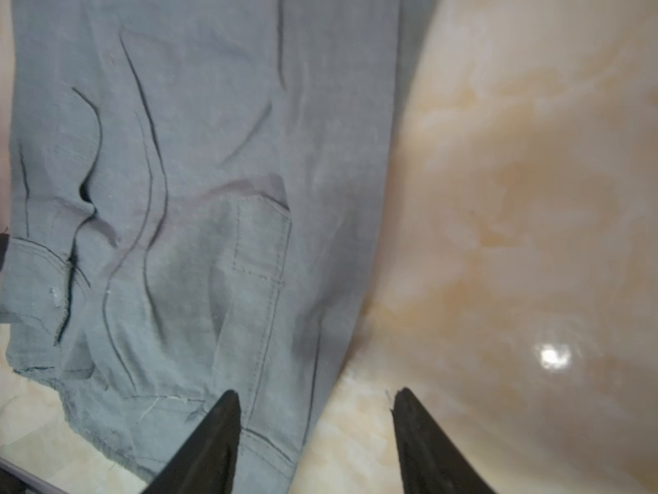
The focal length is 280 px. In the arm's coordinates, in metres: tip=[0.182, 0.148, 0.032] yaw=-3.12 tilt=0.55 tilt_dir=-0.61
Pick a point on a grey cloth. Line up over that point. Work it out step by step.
Grey cloth: pixel (200, 132)
Where the gripper would land: (337, 368)
Gap right in the picture ≈ -0.064 m
Gap up in the picture ≈ 0.093 m
Picture right, in the arm's axes = (cos(yaw), sin(yaw)) = (cos(-3.12), sin(-3.12)) = (-1.000, -0.022)
Picture up, in the arm's axes = (-sin(yaw), cos(yaw)) = (0.022, -1.000)
Move = gap right · picture right + gap up · picture up = -0.064 · (-1.000, -0.022) + 0.093 · (0.022, -1.000) = (0.066, -0.092) m
Target = tip + move = (0.182, 0.148) + (0.066, -0.092) = (0.248, 0.056) m
Distance to move = √(0.066² + (-0.092)²) = 0.113 m
Lined up already (within 0.02 m)? 0.113 ≥ 0.02, so no
